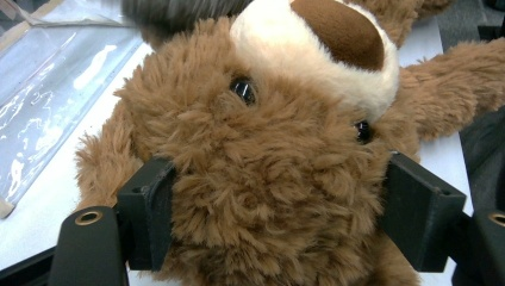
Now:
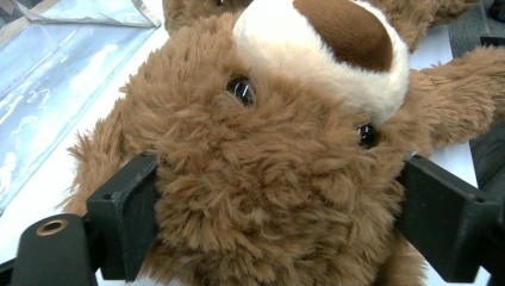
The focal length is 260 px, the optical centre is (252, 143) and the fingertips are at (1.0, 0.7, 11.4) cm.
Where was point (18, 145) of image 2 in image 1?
[26, 144]
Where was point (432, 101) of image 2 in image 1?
[418, 98]
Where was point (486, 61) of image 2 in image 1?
[468, 57]
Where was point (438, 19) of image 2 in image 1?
[425, 12]
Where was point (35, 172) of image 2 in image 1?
[43, 169]
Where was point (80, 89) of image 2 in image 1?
[82, 90]
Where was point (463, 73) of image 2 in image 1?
[447, 69]
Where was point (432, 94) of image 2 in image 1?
[418, 91]
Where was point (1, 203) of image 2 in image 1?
[13, 198]
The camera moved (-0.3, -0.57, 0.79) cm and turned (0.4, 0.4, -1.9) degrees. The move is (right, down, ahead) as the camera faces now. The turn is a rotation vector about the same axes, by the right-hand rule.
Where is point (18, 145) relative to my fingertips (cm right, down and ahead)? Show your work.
In image 1: (26, 144)
Lens distortion: small
Without the rotation = (26, 144) rotated by (-0.4, -0.4, 1.9) degrees = (23, 138)
Disparity in y = 138 - 145 = -7 px, too small to triangulate
Depth ~ 22.1 cm
Right of the camera ~ -20.2 cm
Down from the camera ~ 0.2 cm
From the fingertips = (right, down, depth) - fingertips = (-20.2, 0.2, 22.1) - (1.0, 0.7, 11.4) = (-21.2, -0.5, 10.7) cm
If I closed now, would that point be between the fingertips? no
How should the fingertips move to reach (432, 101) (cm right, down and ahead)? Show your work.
In image 1: (418, 98)
Lens distortion: small
Without the rotation = (418, 98) rotated by (-0.4, -0.4, 1.9) degrees = (417, 106)
Disparity in x = 417 - 432 = -15 px
Pixels from centre = 417 - 252 = 165 px
Depth = (focal length * move right - pixels from centre * move ahead) / disparity = (260 * (-0.3) - 165 * 0.79) / (-15) = (-78 - 130.35) / (-15) = -208.35 / (-15) = 13.9 cm
Right of the camera ~ 9.8 cm
Down from the camera ~ -2.2 cm
From the fingertips = (right, down, depth) - fingertips = (9.8, -2.2, 13.9) - (1.0, 0.7, 11.4) = (8.8, -2.9, 2.5) cm
If I closed now, would that point be between the fingertips? no
